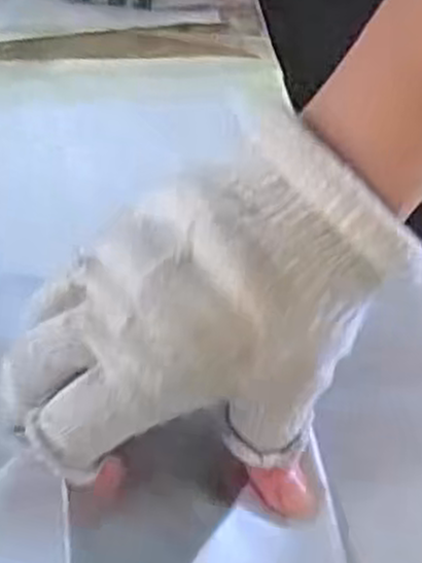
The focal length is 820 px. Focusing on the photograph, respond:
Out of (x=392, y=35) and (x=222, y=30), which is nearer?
(x=392, y=35)

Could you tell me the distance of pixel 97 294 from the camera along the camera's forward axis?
0.276 meters

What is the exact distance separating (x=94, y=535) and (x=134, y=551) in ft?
0.052

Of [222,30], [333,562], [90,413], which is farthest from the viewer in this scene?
[222,30]

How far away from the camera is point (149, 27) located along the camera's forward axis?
0.460 meters

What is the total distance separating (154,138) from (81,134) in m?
0.038

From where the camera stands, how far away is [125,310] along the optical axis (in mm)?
265

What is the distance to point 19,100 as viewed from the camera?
42.5cm

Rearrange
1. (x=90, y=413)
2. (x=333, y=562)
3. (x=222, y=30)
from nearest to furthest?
(x=90, y=413) < (x=333, y=562) < (x=222, y=30)

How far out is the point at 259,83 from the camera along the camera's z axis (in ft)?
1.490

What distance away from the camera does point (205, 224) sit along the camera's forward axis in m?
0.265

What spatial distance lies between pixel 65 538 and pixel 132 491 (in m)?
0.031

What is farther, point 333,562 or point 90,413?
point 333,562

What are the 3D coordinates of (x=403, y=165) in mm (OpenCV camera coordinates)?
(63, -38, 275)

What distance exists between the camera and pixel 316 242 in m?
0.258

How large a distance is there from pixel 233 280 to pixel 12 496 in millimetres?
117

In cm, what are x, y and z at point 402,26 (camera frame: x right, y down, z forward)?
(6.4, -8.6, 28.4)

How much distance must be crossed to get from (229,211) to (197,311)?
0.113 ft

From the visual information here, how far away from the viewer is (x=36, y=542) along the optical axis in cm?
28.7

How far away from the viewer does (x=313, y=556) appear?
0.974ft

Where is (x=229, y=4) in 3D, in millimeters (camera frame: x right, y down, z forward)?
(10, -160, 477)

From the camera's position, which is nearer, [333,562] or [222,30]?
[333,562]

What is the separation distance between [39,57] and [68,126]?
0.049m
